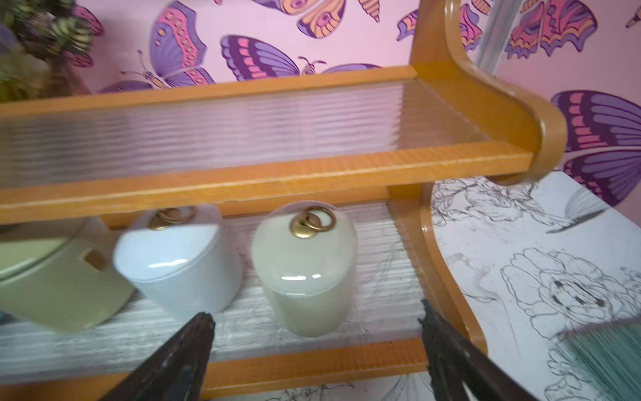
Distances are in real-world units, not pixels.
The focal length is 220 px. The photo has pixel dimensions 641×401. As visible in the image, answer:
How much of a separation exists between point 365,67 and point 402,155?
1.585ft

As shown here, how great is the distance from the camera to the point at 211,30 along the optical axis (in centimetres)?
45.5

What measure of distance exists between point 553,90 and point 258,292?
1.834 ft

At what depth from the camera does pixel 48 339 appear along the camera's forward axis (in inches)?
8.38

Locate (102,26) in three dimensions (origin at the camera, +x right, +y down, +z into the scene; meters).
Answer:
(-0.416, -0.312, 0.439)

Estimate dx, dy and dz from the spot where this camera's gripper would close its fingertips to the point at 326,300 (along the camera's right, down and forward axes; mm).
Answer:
(7, 18, 64)

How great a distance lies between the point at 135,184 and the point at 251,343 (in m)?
0.159

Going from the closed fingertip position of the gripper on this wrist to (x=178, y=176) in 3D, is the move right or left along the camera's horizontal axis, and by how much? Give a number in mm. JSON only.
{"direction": "left", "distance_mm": 67}

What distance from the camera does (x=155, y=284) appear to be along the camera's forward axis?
0.508 feet

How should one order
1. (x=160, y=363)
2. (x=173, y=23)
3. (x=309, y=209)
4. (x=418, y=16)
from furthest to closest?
(x=173, y=23)
(x=418, y=16)
(x=309, y=209)
(x=160, y=363)

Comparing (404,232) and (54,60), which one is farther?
(54,60)

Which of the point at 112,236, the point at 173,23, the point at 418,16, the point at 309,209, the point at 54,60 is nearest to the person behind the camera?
the point at 309,209

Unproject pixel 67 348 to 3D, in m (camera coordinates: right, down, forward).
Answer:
(-0.227, 0.129, 0.206)

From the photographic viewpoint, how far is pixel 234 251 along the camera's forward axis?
208mm

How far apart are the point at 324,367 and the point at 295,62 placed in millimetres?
519

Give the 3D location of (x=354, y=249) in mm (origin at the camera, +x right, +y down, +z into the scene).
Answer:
(29, 34, 161)

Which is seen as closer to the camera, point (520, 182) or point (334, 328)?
point (520, 182)

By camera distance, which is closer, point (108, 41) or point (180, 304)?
point (180, 304)

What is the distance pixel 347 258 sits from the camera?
155 mm

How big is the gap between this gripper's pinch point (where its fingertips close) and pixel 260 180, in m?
0.063

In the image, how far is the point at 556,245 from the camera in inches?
9.82

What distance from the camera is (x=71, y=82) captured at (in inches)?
12.02

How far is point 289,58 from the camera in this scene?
19.42 inches

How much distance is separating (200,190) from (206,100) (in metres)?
0.131

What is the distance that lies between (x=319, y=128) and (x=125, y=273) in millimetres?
161

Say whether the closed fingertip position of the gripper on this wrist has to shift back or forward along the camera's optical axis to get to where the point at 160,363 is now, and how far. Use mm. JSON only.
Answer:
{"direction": "back", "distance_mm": 28}

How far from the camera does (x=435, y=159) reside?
104 millimetres
